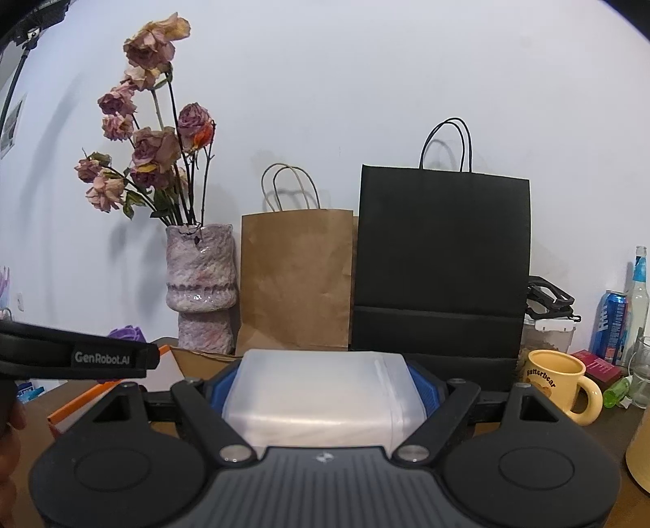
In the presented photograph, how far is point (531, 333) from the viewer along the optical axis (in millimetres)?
367

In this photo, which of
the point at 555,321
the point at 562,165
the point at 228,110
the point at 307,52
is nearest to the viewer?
the point at 555,321

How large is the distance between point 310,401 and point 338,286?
373mm

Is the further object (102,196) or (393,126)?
(393,126)

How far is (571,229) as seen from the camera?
1.358 feet

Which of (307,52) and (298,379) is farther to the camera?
(307,52)

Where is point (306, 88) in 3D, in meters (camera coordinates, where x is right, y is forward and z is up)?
(-0.038, 0.475, 0.388)

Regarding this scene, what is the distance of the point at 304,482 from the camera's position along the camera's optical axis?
0.157ft

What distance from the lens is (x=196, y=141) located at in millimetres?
305

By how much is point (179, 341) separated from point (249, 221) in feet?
0.828

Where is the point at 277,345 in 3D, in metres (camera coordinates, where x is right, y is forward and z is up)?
(-0.080, 0.487, -0.085)

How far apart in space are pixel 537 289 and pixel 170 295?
0.583 meters

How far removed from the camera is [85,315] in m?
0.718

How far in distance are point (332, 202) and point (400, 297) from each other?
214mm

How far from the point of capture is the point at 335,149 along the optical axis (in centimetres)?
48.7

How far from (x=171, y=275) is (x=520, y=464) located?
515 mm

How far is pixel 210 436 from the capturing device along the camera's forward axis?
6.1 cm

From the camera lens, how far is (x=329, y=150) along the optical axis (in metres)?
0.489

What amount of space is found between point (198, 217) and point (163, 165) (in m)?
0.180

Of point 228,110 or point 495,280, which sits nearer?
point 495,280

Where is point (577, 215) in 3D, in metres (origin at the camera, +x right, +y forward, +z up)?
(0.470, 0.405, 0.147)

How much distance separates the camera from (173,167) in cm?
40.1

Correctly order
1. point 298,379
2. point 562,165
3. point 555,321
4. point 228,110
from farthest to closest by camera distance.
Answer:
point 228,110 → point 562,165 → point 555,321 → point 298,379
